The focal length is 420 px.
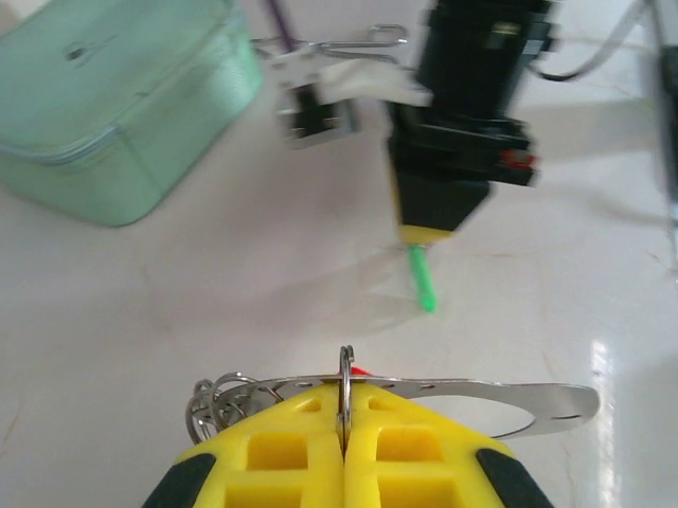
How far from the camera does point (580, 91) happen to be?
410mm

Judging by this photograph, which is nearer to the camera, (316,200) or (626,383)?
(626,383)

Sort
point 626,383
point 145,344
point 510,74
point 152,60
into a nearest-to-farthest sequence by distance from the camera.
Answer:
point 510,74 → point 626,383 → point 145,344 → point 152,60

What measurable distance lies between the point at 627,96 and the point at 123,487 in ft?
1.73

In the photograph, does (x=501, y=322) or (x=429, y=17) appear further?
(x=501, y=322)

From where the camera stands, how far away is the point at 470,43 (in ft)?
0.63

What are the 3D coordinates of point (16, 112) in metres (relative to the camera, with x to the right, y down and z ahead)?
(-0.265, -0.116, 0.338)

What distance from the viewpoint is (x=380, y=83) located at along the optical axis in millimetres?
208

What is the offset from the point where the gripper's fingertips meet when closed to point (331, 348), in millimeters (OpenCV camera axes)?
(-7, 31, 194)

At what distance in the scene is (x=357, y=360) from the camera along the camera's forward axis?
0.919 ft

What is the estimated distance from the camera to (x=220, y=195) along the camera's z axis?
1.258 ft

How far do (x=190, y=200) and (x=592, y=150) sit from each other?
36.4cm

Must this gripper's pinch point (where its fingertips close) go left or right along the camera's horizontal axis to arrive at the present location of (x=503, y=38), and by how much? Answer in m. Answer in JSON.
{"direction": "right", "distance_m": 0.073}

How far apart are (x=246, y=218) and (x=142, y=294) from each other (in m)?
0.10

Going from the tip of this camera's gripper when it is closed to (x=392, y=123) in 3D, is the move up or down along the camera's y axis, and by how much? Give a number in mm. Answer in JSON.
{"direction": "up", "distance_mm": 106}

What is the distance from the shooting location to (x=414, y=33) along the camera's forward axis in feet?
1.65

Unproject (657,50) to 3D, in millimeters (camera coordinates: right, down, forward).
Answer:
(333, -213, 433)

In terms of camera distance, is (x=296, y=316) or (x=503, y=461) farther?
(x=296, y=316)

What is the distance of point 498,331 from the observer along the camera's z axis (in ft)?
0.92

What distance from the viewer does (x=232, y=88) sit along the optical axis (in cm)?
42.4

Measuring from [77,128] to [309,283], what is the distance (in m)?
0.21

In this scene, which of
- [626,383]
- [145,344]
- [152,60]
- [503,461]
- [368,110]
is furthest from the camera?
[368,110]

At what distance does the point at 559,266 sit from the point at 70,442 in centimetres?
35.8

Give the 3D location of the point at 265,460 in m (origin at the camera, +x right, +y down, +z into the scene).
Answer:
(-0.013, 0.036, 0.072)

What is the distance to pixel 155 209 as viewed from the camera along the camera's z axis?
383 millimetres

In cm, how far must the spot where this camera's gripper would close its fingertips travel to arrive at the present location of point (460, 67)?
17.1

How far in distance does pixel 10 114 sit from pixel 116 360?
0.729 ft
